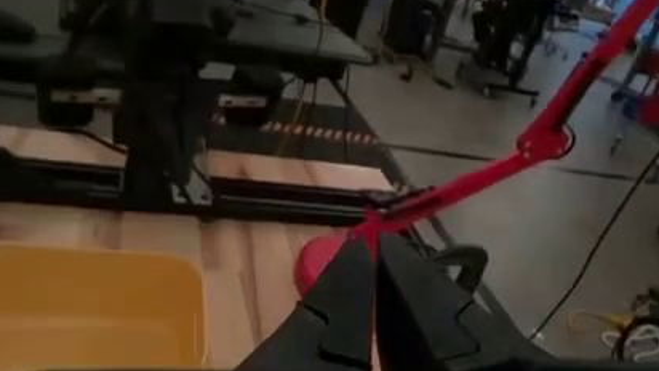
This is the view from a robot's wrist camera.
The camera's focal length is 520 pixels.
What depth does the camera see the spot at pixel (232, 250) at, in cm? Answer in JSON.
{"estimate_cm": 63.8}
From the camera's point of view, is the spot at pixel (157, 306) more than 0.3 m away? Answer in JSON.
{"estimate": true}
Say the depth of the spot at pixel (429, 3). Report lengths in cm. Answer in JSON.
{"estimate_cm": 491.9}
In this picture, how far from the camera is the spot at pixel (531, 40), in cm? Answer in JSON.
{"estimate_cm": 451.9}
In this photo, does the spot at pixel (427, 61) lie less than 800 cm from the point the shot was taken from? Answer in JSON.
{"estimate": true}
